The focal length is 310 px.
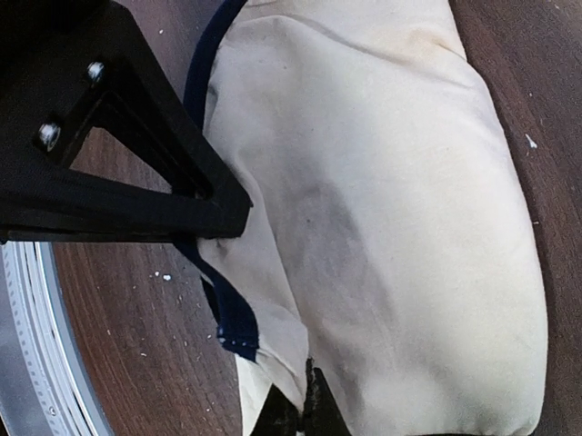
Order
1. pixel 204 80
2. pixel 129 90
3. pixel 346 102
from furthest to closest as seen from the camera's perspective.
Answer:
pixel 204 80
pixel 346 102
pixel 129 90

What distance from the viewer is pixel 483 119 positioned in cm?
7.9

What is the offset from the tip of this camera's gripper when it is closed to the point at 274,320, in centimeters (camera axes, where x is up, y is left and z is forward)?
(2.1, 0.9, 0.3)

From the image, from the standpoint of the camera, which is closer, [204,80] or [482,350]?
[482,350]

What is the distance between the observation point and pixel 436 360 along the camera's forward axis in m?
0.084

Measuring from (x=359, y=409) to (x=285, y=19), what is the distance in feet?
0.501

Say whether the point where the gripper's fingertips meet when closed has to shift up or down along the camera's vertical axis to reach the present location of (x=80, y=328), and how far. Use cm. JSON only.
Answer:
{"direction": "down", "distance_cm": 2.5}

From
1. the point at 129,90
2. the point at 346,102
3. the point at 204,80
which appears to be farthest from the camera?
the point at 204,80

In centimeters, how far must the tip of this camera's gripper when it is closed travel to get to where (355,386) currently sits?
2.1

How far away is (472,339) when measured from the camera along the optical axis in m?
0.079

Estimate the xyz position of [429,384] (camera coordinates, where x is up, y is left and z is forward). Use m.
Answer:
(-0.056, -0.045, 0.086)

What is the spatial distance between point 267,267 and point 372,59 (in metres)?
0.080

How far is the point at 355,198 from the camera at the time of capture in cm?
9.7

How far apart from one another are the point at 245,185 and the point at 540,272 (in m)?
0.109

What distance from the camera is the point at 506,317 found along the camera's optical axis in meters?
0.075

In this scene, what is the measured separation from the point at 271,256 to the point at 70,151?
0.073 meters

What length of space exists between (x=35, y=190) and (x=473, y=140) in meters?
0.111

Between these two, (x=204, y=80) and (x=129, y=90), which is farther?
(x=204, y=80)

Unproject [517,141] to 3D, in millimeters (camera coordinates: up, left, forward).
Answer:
(25, -75, 84)

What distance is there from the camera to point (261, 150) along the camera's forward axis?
114mm

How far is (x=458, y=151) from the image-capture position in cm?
8.2

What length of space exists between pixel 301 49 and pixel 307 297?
3.57 inches

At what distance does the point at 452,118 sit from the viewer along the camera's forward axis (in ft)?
0.270

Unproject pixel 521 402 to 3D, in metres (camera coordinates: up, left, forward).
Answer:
(-0.062, -0.074, 0.069)

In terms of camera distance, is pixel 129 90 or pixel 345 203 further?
pixel 345 203

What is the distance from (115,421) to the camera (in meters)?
0.157

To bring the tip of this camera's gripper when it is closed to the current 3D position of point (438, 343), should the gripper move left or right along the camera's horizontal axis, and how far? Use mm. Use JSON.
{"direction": "right", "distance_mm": 43}
